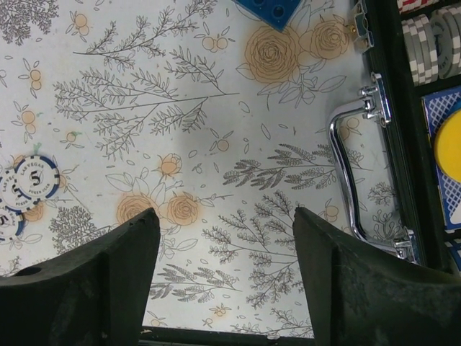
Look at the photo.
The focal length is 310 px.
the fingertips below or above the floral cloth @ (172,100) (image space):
Below.
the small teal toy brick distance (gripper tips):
14.8cm.
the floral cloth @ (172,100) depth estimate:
24.6cm.
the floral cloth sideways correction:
4.3cm left.
